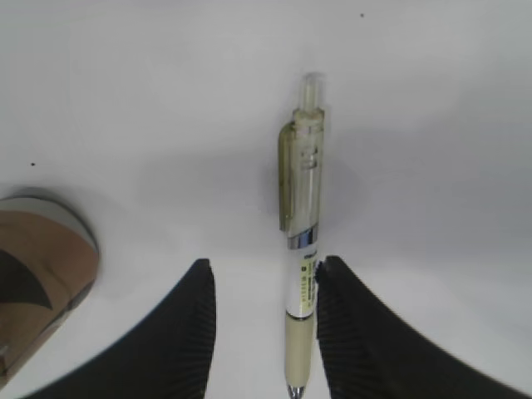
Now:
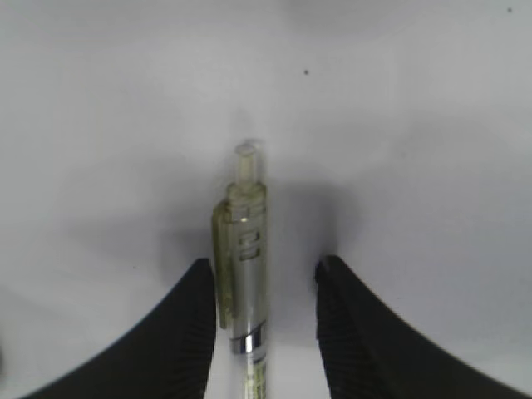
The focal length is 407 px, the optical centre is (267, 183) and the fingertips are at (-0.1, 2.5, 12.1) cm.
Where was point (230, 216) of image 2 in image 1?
[295, 134]
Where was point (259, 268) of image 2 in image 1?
[316, 178]
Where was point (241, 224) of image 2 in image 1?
[303, 140]
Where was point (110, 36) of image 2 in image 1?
out of view
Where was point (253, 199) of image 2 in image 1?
[314, 120]
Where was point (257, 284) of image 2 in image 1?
[312, 192]
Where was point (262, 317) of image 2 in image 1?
[314, 221]
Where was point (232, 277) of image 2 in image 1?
[291, 187]
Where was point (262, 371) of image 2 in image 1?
[313, 264]
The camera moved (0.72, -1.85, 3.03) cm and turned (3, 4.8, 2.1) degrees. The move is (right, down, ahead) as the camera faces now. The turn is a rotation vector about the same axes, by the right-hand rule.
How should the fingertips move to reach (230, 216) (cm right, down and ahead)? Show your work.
Match in image 1: (295, 134)
Lens distortion: small
With the camera's turn undone = (295, 134) rotated by (-3, -4.8, -2.1) degrees = (259, 155)
Shift in y = 155 - 216 = -61 px
Pixels from centre = 155 - 183 = -28 px
Depth = (focal length * move down - pixels from centre * move ahead) / shift = (407 * (-1.85) - (-28) * 3.03) / (-61) = (-752.95 - (-84.84)) / (-61) = -668.11 / (-61) = 11.0 cm
Right of the camera = (x - centre x) * depth / focal length = (230 - 267) * 11.0 / 407 = -1.0 cm
Down from the camera = (y - centre y) * depth / focal length = (216 - 183) * 11.0 / 407 = 0.9 cm
From the fingertips = (right, down, depth) - fingertips = (-1.0, 0.9, 11.0) - (-0.1, 2.5, 12.1) = (-0.9, -1.6, -1.1) cm
Between the fingers? no
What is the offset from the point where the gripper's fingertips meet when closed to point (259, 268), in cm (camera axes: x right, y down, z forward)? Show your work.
Match in image 1: (316, 178)
Lens distortion: small
With the camera's turn undone = (316, 178) rotated by (-3, -4.8, -2.1) degrees = (282, 198)
Shift in y = 198 - 268 = -70 px
Pixels from centre = 198 - 183 = 15 px
Depth = (focal length * move down - pixels from centre * move ahead) / shift = (407 * (-1.85) - 15 * 3.03) / (-70) = (-752.95 - 45.45) / (-70) = -798.4 / (-70) = 11.4 cm
Right of the camera = (x - centre x) * depth / focal length = (259 - 267) * 11.4 / 407 = -0.2 cm
Down from the camera = (y - centre y) * depth / focal length = (268 - 183) * 11.4 / 407 = 2.4 cm
From the fingertips = (right, down, depth) - fingertips = (-0.2, 2.4, 11.4) - (-0.1, 2.5, 12.1) = (-0.1, -0.1, -0.7) cm
Between the fingers? yes
